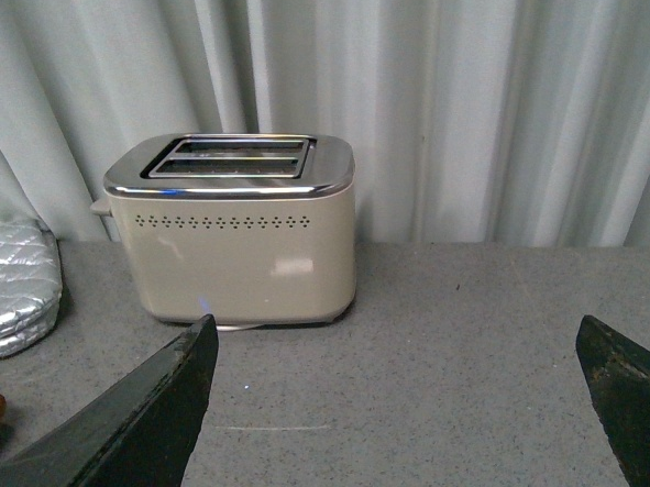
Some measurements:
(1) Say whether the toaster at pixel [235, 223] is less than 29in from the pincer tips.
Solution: Yes
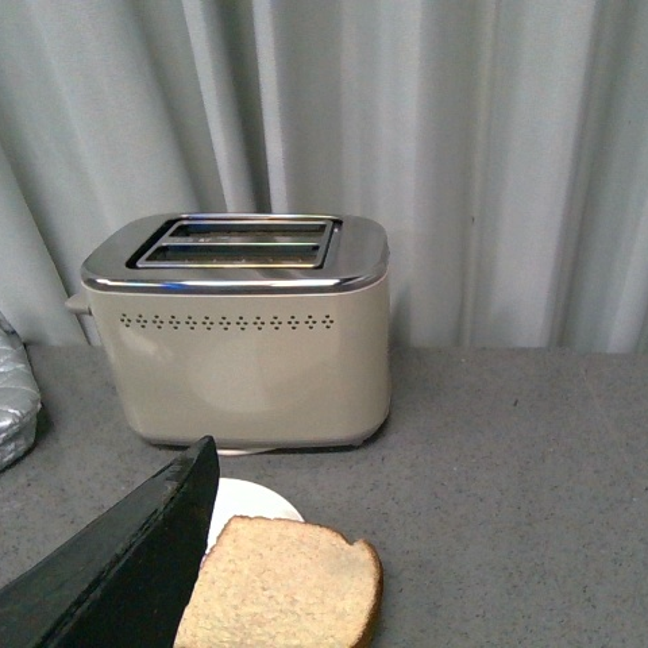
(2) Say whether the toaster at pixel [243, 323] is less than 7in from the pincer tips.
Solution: No
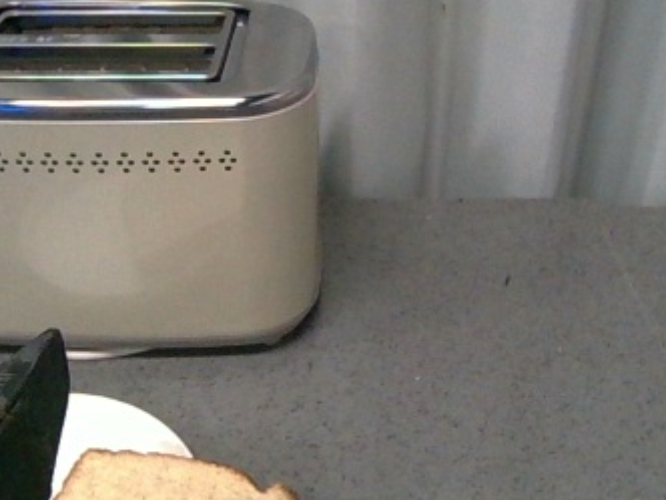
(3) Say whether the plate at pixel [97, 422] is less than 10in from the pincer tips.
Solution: No
